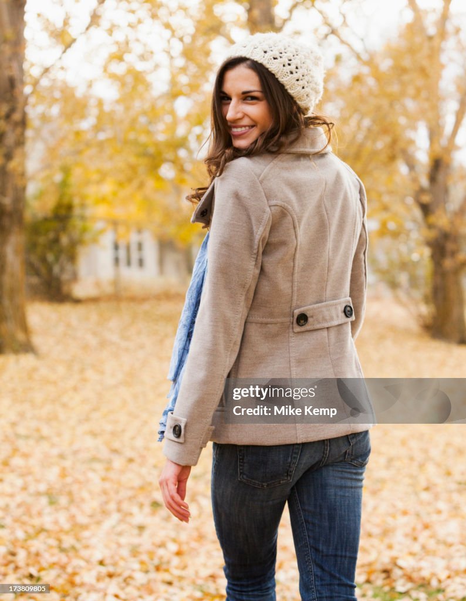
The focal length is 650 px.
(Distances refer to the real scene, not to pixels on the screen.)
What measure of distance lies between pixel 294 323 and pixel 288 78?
59 centimetres

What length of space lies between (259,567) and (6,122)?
8.41m

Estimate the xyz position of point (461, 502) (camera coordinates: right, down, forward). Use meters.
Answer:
(1.63, 1.44, 4.64)

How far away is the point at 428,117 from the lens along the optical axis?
1064 centimetres

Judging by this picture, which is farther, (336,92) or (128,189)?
(128,189)

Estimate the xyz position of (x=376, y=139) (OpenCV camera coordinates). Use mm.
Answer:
(2320, -2605, 10516)

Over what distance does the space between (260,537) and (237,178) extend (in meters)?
0.90

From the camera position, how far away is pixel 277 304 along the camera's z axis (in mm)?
1565

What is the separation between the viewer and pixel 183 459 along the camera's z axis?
1.56m

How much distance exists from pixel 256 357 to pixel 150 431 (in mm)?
5286

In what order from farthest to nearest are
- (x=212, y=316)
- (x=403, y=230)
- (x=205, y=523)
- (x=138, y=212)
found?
1. (x=138, y=212)
2. (x=403, y=230)
3. (x=205, y=523)
4. (x=212, y=316)

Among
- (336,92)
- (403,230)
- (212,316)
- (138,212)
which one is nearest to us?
(212,316)

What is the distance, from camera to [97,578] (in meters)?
3.32

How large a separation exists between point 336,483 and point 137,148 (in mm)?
11273

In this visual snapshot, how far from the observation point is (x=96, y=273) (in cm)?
2423

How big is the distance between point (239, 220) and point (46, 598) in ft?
7.80

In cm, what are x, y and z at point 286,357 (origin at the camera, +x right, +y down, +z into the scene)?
(13, 14, 157)

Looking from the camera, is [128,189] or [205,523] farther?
[128,189]

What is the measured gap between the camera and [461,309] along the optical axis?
14273 millimetres

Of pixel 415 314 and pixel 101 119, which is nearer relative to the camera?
pixel 101 119

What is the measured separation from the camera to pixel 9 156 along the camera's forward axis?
8.91 m

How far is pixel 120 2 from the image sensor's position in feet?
28.2

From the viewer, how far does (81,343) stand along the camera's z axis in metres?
11.4
